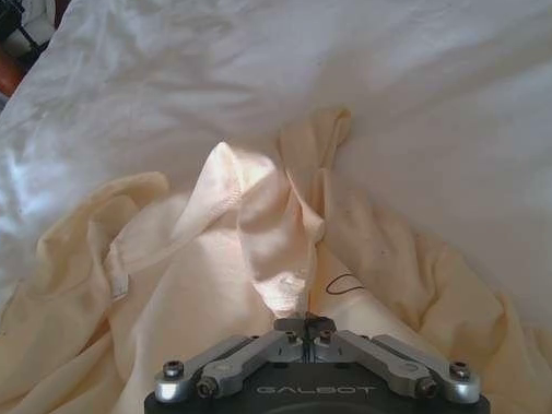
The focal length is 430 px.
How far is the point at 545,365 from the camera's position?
0.185 metres

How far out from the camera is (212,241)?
29.0 cm

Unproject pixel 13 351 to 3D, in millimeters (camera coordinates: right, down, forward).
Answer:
(-180, 100, 290)

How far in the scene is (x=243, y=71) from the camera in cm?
49.2

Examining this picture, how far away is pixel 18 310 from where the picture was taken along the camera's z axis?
375 millimetres

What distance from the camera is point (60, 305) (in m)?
0.316

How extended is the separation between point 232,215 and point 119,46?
575 mm

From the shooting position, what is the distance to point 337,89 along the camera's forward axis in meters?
0.397

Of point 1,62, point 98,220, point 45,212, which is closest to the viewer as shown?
point 98,220

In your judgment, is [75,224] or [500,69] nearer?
[500,69]

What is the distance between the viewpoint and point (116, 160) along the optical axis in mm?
483

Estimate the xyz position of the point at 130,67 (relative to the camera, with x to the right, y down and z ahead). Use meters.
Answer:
(-0.213, -0.205, 0.640)

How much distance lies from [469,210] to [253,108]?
0.260 meters

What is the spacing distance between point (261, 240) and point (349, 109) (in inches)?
6.15

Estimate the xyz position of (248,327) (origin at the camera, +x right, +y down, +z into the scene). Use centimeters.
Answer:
(-1.6, 7.3, 25.8)

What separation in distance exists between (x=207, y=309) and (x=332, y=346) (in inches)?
4.91

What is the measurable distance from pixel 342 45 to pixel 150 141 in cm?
22.7

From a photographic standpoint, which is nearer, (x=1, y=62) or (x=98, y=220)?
(x=98, y=220)

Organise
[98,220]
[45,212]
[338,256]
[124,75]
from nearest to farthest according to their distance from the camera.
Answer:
[338,256], [98,220], [45,212], [124,75]

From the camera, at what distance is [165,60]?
59.3cm

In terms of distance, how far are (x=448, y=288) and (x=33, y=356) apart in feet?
0.870

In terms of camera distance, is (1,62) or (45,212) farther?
(1,62)

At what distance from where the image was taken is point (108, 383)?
26.5cm
